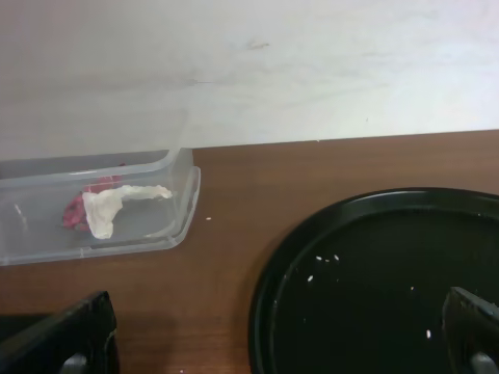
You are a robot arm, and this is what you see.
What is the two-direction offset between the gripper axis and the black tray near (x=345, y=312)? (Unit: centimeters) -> 5.6 cm right; 15.1 cm down
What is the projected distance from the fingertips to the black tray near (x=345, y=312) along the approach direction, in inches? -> 5.6 in
